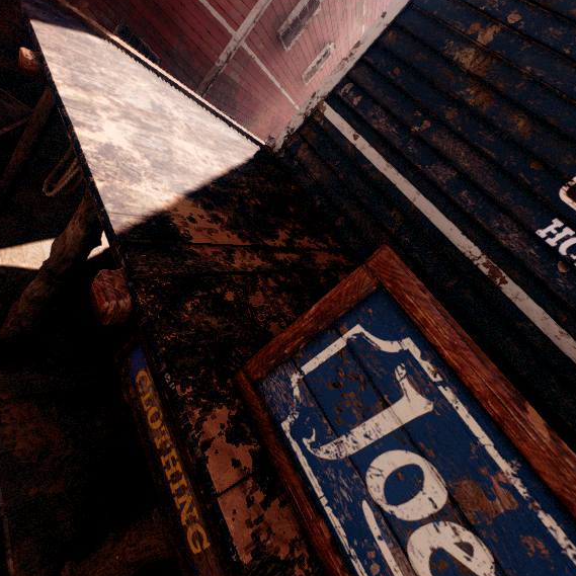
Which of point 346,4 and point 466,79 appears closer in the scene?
point 466,79

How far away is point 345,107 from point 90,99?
252cm

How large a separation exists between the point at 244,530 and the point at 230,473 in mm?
181

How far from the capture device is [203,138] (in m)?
3.14

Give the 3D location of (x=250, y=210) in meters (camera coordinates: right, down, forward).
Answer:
(-0.32, -0.65, 2.67)

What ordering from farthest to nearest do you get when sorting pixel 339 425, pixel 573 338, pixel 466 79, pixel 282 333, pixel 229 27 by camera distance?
pixel 229 27
pixel 466 79
pixel 573 338
pixel 282 333
pixel 339 425

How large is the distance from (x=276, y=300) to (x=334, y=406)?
0.96 metres

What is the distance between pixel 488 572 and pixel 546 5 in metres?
3.88

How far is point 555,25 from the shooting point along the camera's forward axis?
8.67 feet

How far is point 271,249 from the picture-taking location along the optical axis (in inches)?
97.8

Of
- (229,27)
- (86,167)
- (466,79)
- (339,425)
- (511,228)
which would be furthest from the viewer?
(229,27)

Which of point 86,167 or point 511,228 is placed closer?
point 86,167

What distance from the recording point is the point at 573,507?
87cm

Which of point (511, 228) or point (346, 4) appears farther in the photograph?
point (346, 4)

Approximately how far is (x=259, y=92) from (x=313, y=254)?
395 inches

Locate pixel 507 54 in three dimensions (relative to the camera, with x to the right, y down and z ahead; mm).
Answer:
(1875, -2006, 2786)

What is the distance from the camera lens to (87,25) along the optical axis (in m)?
3.32

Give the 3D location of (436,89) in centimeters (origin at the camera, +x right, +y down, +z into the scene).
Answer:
(141, -189, 308)

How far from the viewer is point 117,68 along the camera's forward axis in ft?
10.0

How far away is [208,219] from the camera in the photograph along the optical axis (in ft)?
7.28

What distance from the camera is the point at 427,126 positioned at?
309 cm

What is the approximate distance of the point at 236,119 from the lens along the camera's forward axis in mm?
10893

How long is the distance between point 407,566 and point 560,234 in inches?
101
